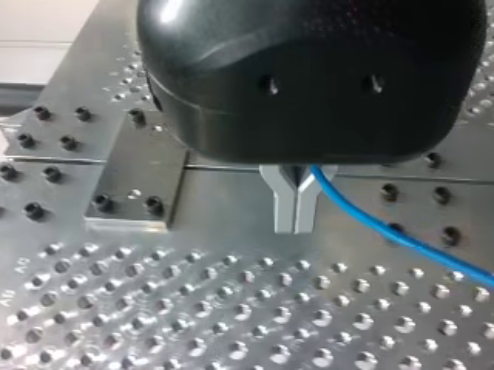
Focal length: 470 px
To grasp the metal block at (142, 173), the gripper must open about 0.05 m.
